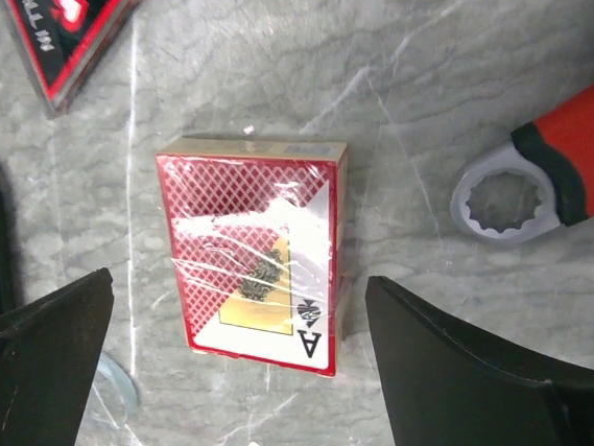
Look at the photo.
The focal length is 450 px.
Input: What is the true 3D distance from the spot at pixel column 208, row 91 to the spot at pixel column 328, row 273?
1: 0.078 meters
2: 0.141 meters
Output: 1
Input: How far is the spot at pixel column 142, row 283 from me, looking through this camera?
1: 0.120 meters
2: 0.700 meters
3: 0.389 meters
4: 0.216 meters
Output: 4
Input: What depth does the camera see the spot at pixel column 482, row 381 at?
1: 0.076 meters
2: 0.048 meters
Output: 1
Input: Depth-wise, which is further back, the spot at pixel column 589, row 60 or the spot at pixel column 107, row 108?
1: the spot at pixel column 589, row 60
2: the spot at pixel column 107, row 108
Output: 2
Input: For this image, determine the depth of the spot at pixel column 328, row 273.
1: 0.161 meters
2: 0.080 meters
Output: 1
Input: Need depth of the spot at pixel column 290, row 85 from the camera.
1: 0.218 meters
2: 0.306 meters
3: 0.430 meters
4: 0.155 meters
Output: 4
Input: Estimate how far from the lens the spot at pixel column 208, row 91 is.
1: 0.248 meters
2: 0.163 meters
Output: 2
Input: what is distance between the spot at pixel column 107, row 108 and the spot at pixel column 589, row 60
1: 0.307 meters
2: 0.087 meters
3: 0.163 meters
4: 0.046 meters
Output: 3
